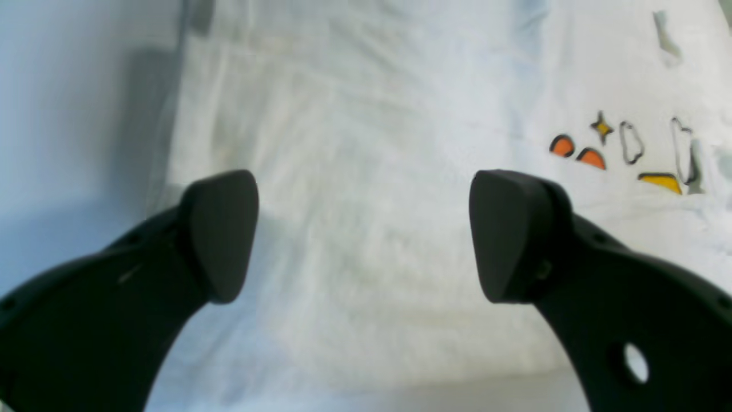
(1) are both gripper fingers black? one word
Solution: Yes
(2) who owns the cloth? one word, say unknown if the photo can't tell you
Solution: Unknown
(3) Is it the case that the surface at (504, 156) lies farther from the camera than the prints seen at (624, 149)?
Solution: no
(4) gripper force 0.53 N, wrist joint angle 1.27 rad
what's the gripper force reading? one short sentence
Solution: The gripper force reads 0.53 N.
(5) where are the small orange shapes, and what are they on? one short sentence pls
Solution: They're on the white cloth, toward the upper right.
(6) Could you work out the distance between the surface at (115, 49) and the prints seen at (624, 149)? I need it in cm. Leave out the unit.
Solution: 38.8
